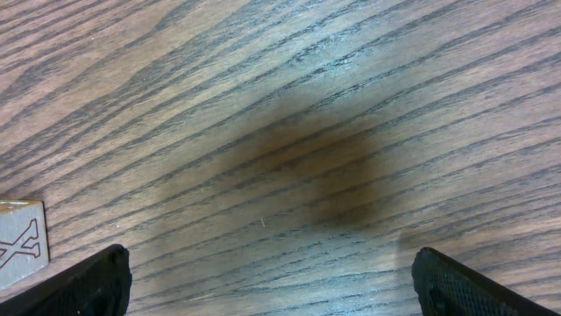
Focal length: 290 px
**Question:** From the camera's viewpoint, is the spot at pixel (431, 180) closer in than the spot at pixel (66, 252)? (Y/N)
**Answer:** Y.

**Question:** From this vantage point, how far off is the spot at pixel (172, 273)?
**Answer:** About 127 mm.

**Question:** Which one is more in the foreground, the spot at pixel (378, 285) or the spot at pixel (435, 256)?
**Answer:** The spot at pixel (435, 256).

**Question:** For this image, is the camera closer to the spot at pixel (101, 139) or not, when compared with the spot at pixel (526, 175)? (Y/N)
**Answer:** N.

